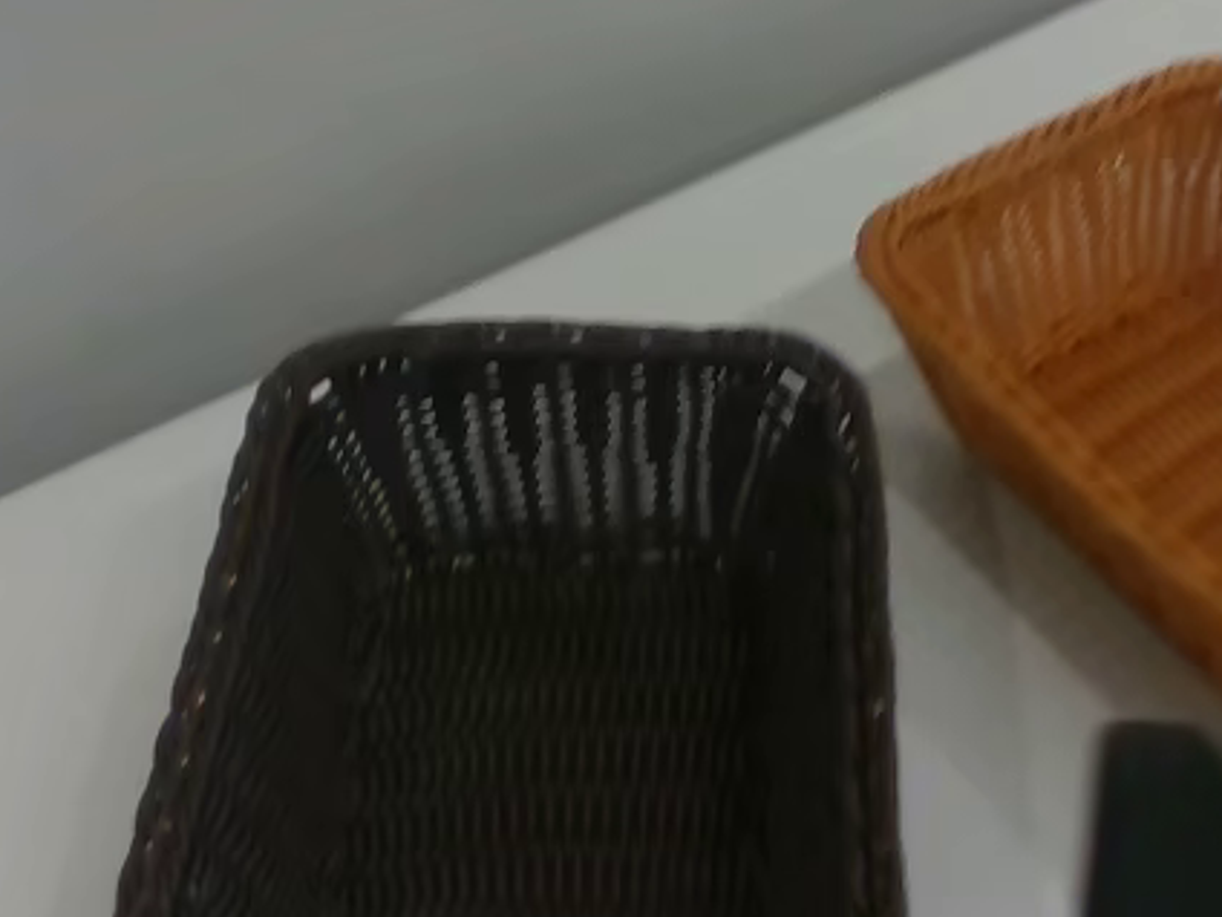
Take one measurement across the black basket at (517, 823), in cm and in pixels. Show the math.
Real size ≈ 20.1 cm
Opposite edges: (165, 726), (892, 726)
Size in the image = 892 − 165 = 727 px
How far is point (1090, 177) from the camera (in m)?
0.698
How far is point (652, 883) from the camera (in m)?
0.553
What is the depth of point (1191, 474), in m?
0.666
